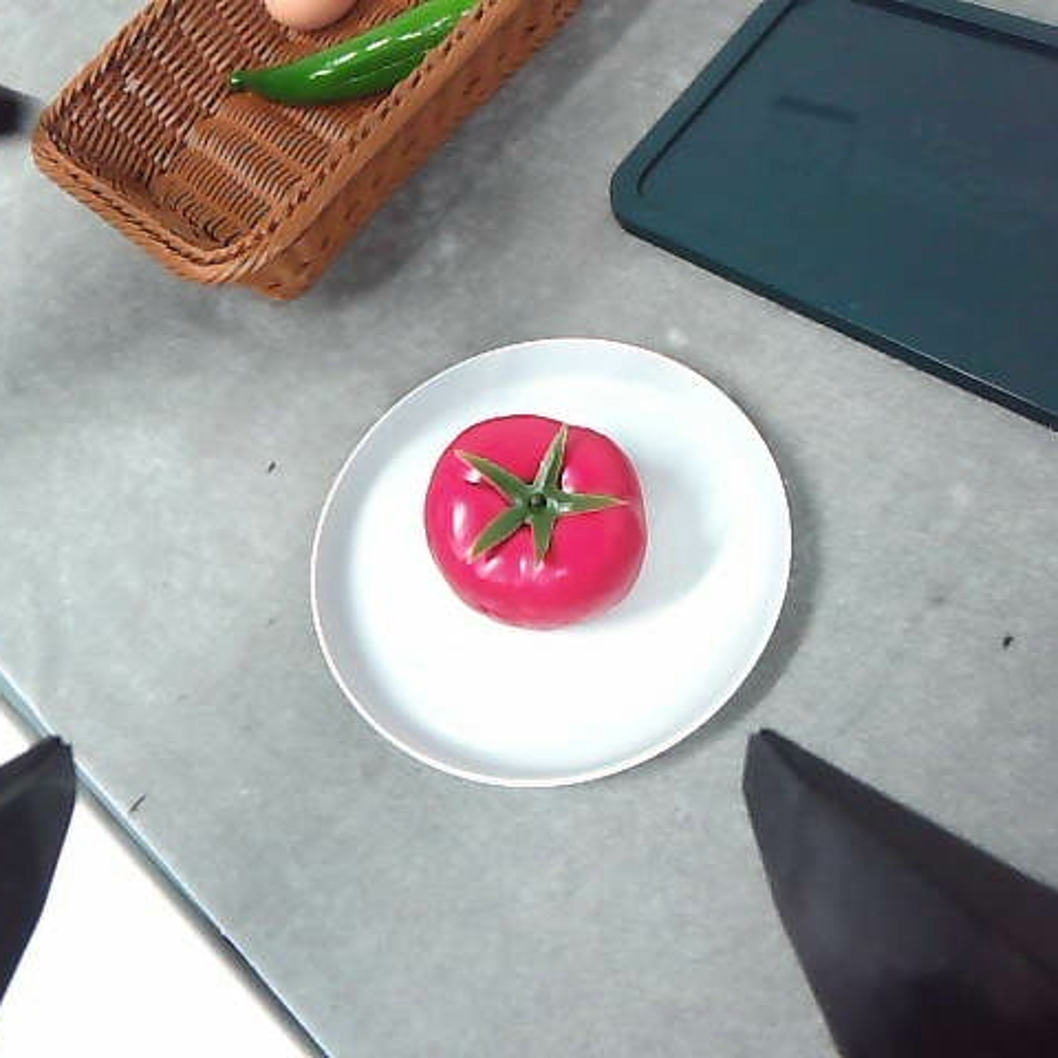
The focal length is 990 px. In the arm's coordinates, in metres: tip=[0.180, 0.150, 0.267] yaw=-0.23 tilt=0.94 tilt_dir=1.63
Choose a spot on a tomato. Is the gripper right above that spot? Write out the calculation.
Tomato: at (538, 519)
Where the gripper would land: (673, 971)
Gap right in the image ≈ -0.019 m
Gap up in the image ≈ 0.133 m
Image right, in the arm's axes = (cos(yaw), sin(yaw)) = (cos(-0.23), sin(-0.23)) = (0.974, -0.228)
Image up, in the arm's axes = (-sin(yaw), cos(yaw)) = (0.228, 0.974)
Move = gap right · image right + gap up · image up = -0.019 · (0.974, -0.228) + 0.133 · (0.228, 0.974) = (0.012, 0.134) m
Goal = tip + move = (0.180, 0.150) + (0.012, 0.134) = (0.192, 0.284) m
Length of the move = √(0.012² + 0.134²) = 0.135 m
Lined up (within 0.02 m)? 0.135 ≥ 0.02, so no
